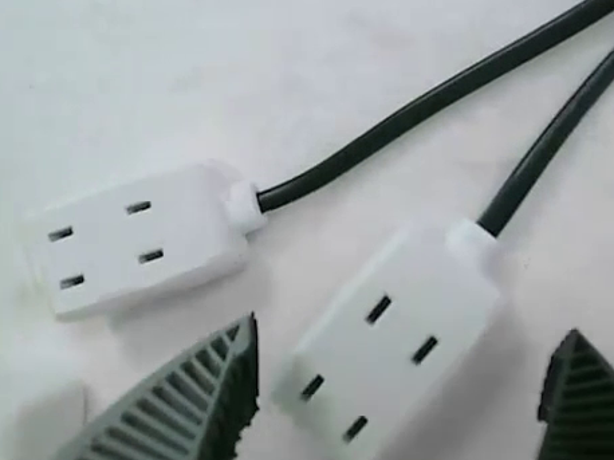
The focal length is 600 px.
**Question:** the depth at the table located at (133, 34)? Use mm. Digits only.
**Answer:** 168

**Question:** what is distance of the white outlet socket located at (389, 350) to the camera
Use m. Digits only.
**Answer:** 0.13

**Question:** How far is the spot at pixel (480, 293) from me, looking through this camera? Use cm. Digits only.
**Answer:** 13

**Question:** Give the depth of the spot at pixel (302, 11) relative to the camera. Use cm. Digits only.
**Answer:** 15

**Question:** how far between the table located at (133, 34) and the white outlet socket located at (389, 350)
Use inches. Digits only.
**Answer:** 4

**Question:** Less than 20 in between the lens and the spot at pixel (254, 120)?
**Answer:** yes

